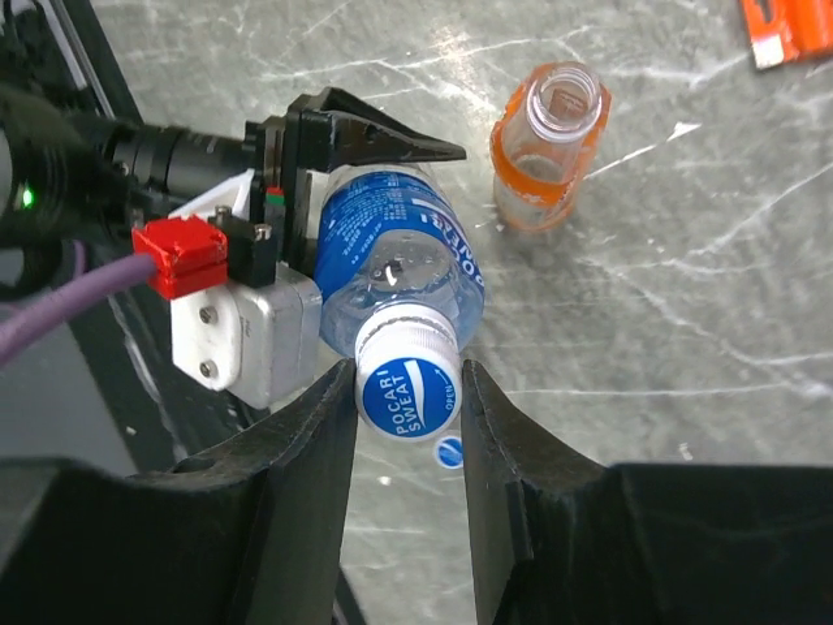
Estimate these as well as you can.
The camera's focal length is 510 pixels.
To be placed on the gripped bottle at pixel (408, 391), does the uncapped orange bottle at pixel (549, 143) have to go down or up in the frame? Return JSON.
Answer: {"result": "down"}
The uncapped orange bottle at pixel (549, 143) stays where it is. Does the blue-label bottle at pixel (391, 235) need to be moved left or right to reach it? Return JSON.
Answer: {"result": "right"}
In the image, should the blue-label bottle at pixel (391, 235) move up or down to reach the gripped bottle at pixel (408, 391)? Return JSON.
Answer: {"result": "down"}
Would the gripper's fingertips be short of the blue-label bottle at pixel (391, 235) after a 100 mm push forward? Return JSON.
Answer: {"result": false}
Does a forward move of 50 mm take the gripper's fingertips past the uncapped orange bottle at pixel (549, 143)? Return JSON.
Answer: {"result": false}
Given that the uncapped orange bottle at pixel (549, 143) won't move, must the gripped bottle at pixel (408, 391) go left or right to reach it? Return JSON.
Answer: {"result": "right"}
